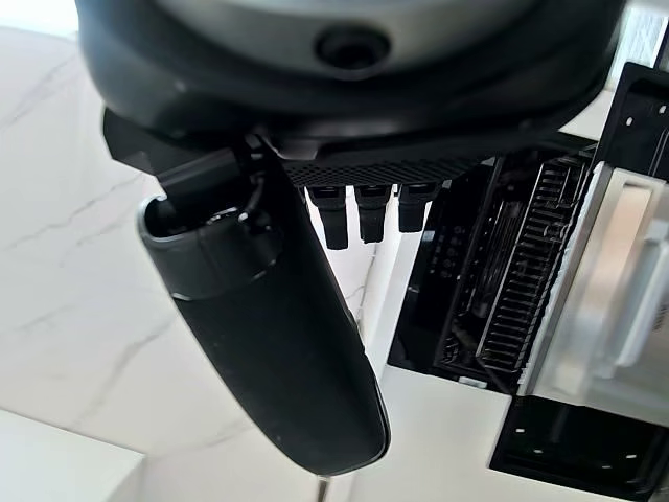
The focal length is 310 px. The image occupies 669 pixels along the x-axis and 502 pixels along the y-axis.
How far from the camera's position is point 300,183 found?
94 mm

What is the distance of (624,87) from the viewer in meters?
0.340

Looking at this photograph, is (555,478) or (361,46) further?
(555,478)

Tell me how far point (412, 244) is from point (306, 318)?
23.26 inches

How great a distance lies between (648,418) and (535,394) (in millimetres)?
132

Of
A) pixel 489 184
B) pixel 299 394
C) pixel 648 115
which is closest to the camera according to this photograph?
pixel 299 394

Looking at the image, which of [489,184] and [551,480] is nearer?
[551,480]

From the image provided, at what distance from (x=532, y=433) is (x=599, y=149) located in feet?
1.132

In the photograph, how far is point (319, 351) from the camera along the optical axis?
0.070 meters

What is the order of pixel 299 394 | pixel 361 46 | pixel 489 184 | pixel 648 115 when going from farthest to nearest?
pixel 489 184
pixel 648 115
pixel 299 394
pixel 361 46

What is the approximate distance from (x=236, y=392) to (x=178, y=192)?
0.046 meters

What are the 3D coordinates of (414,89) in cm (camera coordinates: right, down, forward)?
(1.2, -2.7, 5.0)

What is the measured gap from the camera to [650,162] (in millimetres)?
345

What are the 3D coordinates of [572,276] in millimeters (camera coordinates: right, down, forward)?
(271, 16, 362)

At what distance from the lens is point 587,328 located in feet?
1.198

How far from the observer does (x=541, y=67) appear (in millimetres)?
48

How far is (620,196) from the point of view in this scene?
1.144 feet

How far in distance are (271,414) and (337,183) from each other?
66mm

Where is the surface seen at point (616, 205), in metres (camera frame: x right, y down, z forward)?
(0.311, -0.063, 0.350)

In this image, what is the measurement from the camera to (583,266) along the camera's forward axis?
0.359 meters

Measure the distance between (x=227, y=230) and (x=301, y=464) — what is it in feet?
0.224

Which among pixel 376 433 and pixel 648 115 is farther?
pixel 648 115

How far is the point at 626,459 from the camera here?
38.6 cm
